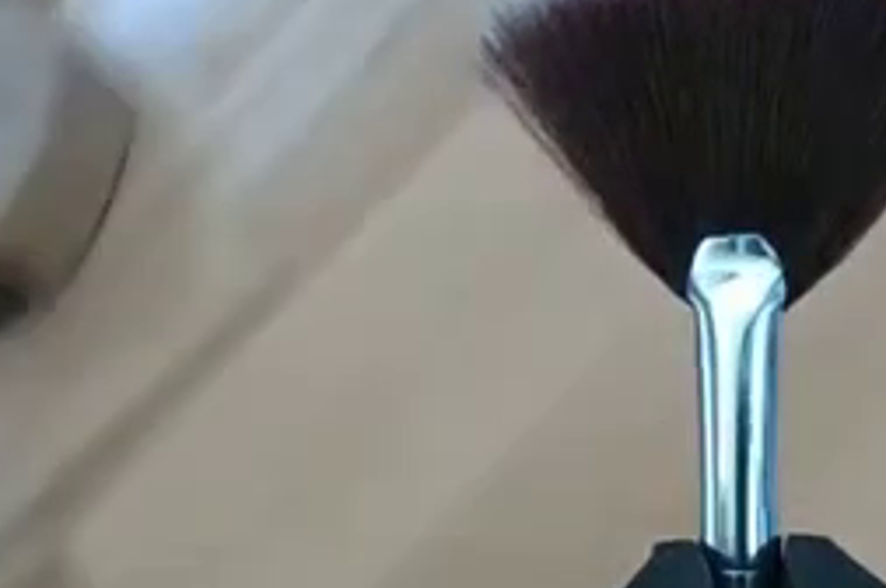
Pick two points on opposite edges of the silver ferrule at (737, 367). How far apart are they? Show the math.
Actual size ≈ 2.9 cm
Edge pixels: (737, 236), (737, 568)
Apparent size = 568 - 236 = 332 px
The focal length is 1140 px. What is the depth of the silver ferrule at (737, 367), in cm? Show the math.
Distance from the camera = focal length × actual size / apparent size = 1140 × 2.9 / 332 = 10.0 cm
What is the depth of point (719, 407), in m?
0.10
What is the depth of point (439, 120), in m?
0.35
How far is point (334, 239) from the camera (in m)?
0.35
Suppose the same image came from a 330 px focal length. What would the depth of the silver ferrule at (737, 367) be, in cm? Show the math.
Distance from the camera = focal length × actual size / apparent size = 330 × 2.9 / 332 = 2.9 cm
